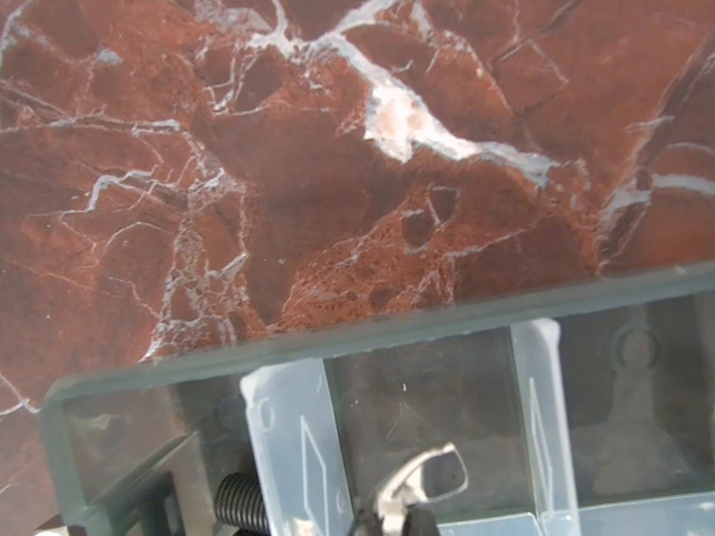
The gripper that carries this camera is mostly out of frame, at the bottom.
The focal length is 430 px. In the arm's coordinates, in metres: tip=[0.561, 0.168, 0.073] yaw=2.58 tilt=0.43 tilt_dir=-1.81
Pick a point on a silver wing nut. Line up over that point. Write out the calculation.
Silver wing nut: pixel (428, 472)
Spot straight below the gripper: (406, 426)
Gap right in the picture: about 0.008 m
Gap up in the picture: about -0.015 m
Picture right, in the arm's axes = (cos(yaw), sin(yaw)) = (cos(2.58), sin(2.58)) = (-0.846, 0.533)
Picture up, in the arm's axes = (-sin(yaw), cos(yaw)) = (-0.533, -0.846)
Move = gap right * picture right + gap up * picture up = 0.008 * (-0.846, 0.533) + (-0.015) * (-0.533, -0.846) = (0.001, 0.017) m
Target = tip + move = (0.561, 0.168) + (0.001, 0.017) = (0.562, 0.185) m
Length of the move = sqrt(0.001^2 + 0.017^2) = 0.017 m
Lined up before the move (within 0.02 m)? 0.017 < 0.02, so yes
